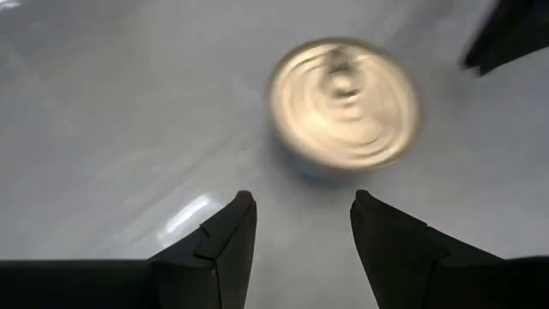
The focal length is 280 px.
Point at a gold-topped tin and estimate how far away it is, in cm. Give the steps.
Position in the image: (346, 104)
Opposite edges: (271, 104), (418, 104)
Size in pixels = 418 - 271 = 147 px
Physical size ~ 8.5 cm
Distance from the camera = focal length * physical size / size in pixels = 280 * 8.5 / 147 = 16.2 cm
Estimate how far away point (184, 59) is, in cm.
21.3
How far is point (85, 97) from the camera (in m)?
0.191
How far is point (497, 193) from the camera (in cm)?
20.0
